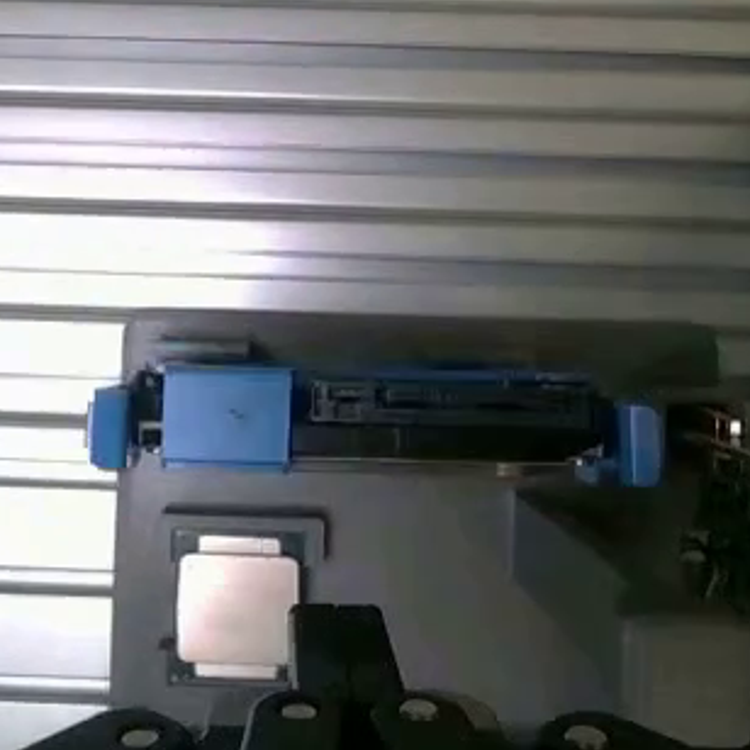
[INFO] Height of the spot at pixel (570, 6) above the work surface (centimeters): 0
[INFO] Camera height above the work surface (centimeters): 36
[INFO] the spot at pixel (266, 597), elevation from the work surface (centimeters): 2
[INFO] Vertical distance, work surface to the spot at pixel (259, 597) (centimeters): 2
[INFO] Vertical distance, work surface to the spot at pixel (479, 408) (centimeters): 15
